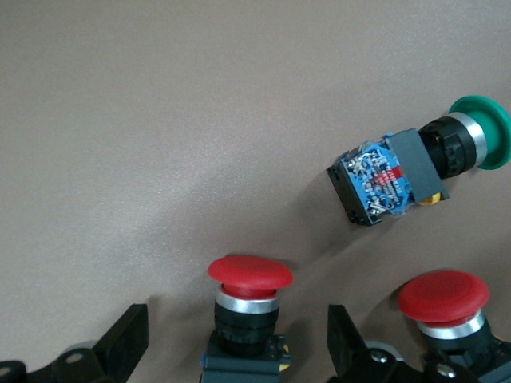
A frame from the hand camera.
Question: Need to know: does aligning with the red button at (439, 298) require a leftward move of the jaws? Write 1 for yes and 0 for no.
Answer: 0

